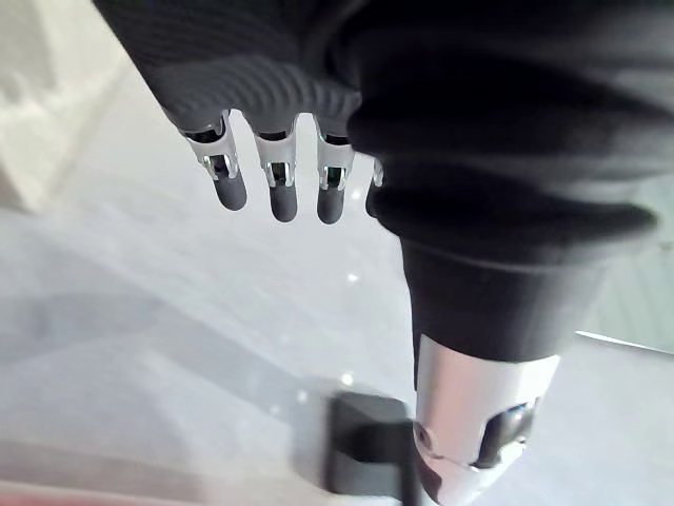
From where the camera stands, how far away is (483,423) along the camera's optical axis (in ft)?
0.250

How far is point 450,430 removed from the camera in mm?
83

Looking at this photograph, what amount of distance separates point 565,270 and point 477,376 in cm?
3.1

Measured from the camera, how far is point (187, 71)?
0.227 ft

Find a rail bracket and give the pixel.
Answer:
(369, 443)

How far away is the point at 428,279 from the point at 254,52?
0.057 m

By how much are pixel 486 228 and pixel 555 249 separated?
11mm

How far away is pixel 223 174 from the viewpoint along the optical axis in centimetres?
13.4

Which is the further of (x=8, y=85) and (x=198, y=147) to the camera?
(x=8, y=85)

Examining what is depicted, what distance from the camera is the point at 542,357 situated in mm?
66

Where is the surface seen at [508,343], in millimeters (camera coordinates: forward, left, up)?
(64, -33, -17)

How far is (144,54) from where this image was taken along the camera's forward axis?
6.6cm

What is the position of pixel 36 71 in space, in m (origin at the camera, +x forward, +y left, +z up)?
(0.148, 0.147, 0.090)

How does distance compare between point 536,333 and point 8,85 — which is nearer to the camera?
point 536,333

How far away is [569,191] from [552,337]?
0.031 metres

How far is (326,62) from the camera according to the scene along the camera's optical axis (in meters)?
0.059

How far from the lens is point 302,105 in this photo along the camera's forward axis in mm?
80

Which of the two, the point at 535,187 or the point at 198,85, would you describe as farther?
the point at 198,85
